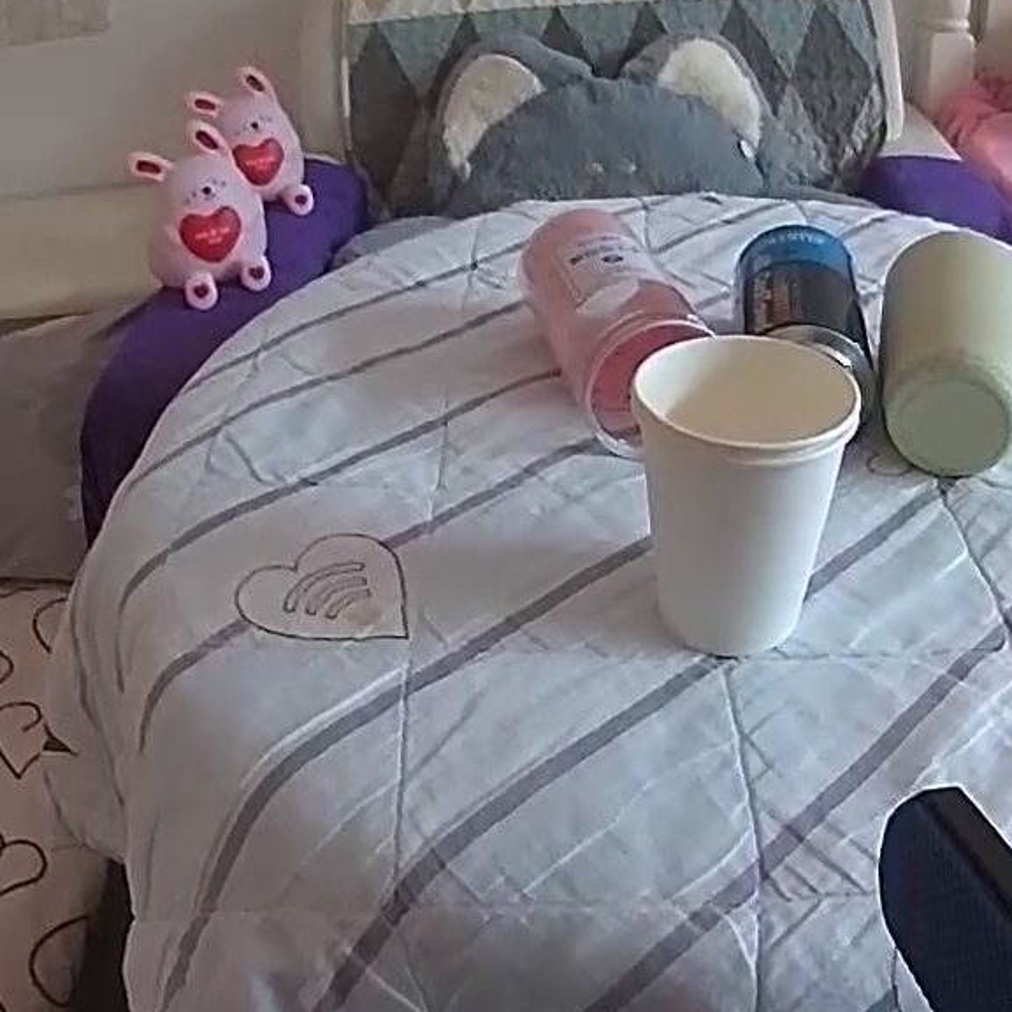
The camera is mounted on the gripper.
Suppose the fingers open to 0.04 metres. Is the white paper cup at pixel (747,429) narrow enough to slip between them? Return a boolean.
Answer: False
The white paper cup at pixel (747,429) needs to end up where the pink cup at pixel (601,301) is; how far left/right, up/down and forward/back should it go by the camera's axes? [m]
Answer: left 0.022, then up 0.063, then forward 0.142
